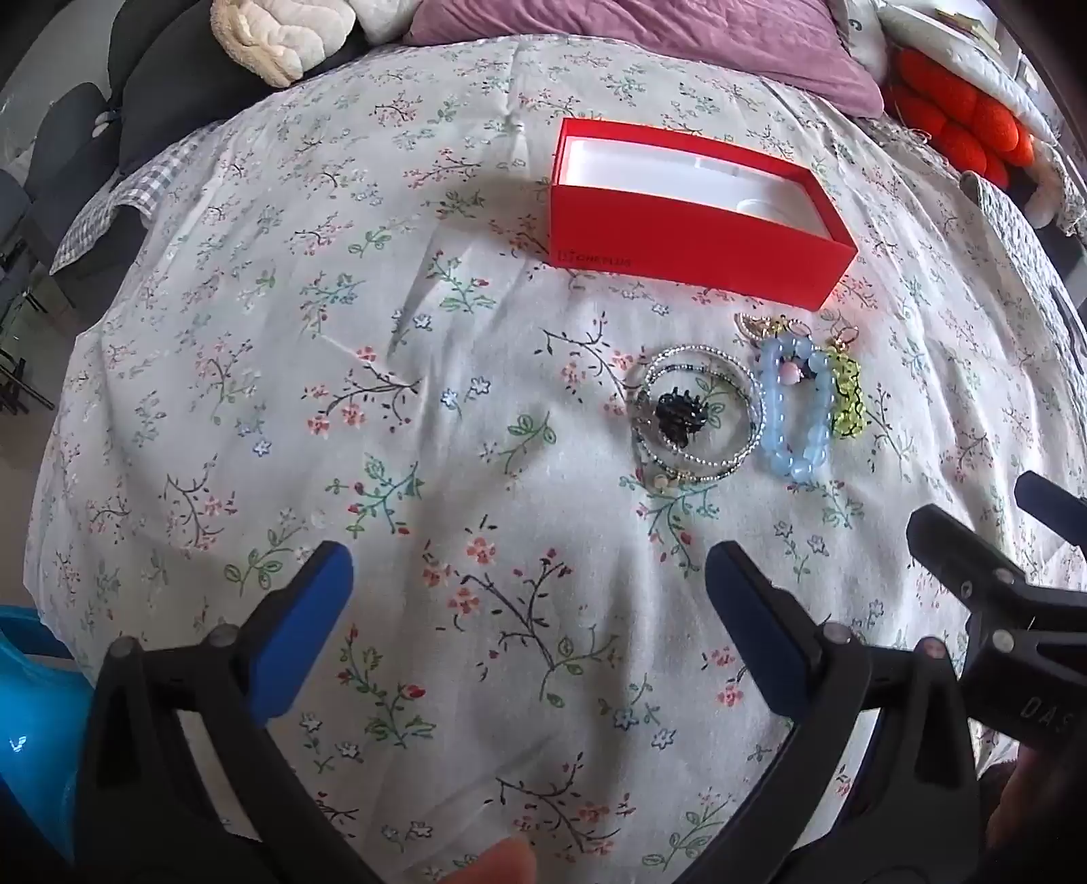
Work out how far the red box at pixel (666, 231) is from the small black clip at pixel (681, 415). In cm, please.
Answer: 9.8 centimeters.
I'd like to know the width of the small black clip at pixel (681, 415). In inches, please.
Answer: 0.9 inches.
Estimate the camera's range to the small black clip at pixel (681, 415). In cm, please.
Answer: 17.8 centimeters.
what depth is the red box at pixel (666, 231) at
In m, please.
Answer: 0.192 meters.
